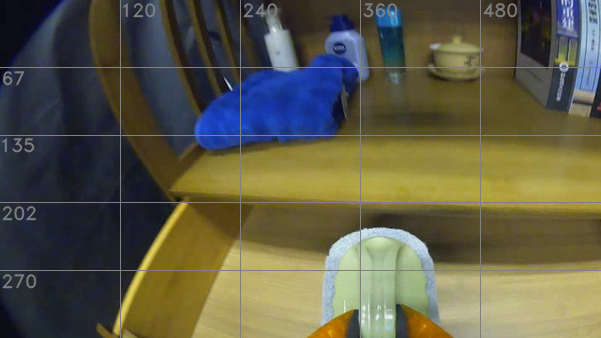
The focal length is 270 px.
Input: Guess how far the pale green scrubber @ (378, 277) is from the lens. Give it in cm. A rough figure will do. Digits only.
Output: 13
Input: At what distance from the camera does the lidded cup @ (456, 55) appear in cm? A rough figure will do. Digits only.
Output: 31
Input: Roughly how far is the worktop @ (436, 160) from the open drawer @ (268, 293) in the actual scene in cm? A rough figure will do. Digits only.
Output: 23
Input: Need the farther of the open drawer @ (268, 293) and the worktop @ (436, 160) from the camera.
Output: open drawer
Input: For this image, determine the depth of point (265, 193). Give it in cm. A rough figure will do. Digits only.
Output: 23
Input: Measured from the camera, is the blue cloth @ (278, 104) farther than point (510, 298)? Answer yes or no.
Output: yes
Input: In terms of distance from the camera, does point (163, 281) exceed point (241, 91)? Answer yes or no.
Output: no
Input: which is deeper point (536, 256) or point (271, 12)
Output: point (271, 12)
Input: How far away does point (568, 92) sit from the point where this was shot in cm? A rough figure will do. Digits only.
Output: 18
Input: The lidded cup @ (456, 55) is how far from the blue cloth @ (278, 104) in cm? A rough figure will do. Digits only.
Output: 27
